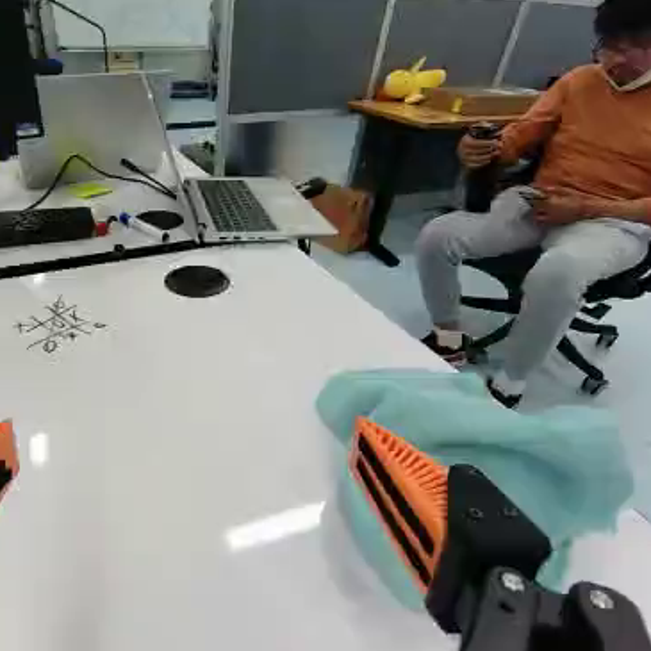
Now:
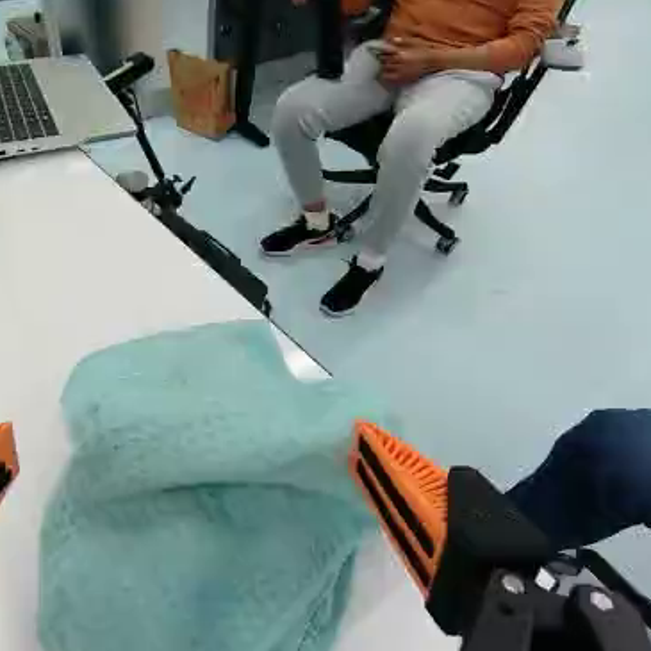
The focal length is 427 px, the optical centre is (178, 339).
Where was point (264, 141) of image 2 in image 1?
[394, 262]
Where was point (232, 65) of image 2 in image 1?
[370, 194]
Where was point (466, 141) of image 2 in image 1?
[617, 285]
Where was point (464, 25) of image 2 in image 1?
[618, 181]
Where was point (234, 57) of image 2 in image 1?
[371, 189]
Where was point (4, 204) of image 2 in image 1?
[242, 272]
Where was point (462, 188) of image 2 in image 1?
[611, 331]
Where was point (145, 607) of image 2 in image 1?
hidden
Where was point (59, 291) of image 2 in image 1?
[295, 334]
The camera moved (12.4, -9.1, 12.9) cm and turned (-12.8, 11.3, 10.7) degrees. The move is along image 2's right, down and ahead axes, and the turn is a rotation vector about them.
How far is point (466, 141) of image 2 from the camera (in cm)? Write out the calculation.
Same point in image 1: (617, 285)
Lens distortion: too large to triangulate
Depth by eye ≈ 134.3 cm
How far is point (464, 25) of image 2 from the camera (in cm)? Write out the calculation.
Same point in image 1: (618, 181)
Lens distortion: too large to triangulate
Depth by eye ≈ 117.3 cm
